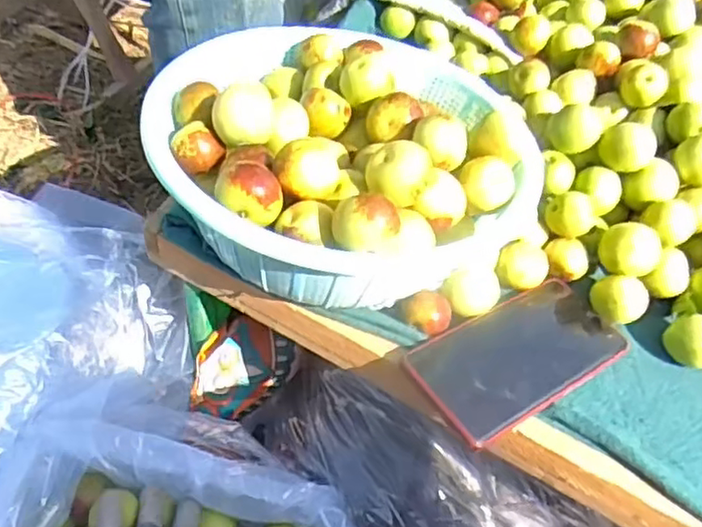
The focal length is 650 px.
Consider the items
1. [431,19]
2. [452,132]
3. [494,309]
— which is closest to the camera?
[452,132]

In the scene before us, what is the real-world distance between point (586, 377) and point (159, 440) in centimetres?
32.7

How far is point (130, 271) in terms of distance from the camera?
0.586 metres

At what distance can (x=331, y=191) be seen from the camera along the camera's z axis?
0.398 m

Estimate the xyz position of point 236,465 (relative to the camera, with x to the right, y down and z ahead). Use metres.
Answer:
(-0.092, 0.162, 0.515)

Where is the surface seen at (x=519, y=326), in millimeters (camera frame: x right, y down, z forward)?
(119, 45, 472)

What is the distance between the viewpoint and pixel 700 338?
472 millimetres

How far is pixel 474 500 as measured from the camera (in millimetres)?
512

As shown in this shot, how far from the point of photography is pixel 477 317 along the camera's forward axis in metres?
0.472

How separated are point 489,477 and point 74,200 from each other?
46.3 centimetres

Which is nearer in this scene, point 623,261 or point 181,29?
point 623,261

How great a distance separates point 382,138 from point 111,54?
76.9 cm

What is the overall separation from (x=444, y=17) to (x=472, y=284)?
1.028ft

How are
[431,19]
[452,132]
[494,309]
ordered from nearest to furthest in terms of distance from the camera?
1. [452,132]
2. [494,309]
3. [431,19]

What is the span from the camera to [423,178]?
0.388 m

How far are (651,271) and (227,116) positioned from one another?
0.329 meters

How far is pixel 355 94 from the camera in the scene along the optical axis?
46.7 cm

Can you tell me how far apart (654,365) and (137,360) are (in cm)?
44.0

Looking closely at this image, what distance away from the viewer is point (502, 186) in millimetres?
429

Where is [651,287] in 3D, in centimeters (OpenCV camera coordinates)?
(22.5, 1.8, 50.7)

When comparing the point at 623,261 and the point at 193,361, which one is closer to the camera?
the point at 623,261

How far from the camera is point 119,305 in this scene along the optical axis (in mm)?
598

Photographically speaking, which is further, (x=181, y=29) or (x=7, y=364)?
(x=181, y=29)
